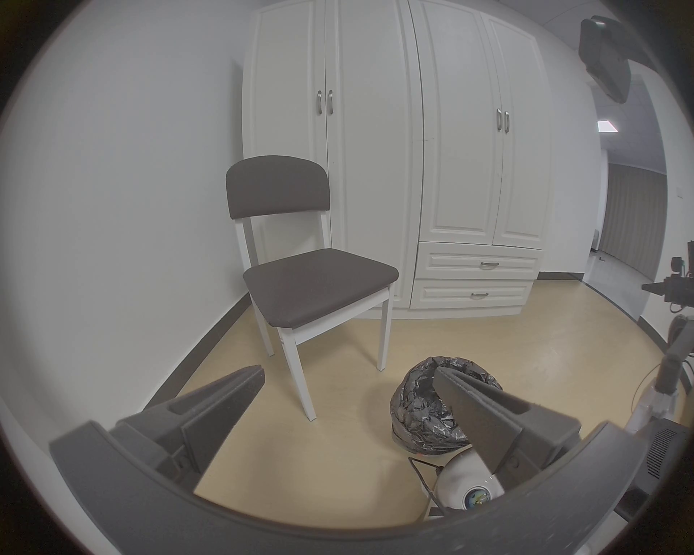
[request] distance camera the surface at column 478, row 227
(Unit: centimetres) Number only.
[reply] 76.2
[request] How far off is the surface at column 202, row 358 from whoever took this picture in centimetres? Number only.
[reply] 71.8
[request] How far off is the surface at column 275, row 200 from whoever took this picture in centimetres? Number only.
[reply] 58.7
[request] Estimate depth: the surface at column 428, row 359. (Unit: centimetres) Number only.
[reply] 45.2
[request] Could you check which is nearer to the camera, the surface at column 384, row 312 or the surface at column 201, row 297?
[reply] surface at column 384, row 312
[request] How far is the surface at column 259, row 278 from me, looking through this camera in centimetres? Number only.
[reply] 50.8
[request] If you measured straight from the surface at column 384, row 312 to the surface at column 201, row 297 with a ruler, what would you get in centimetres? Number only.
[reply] 83.2
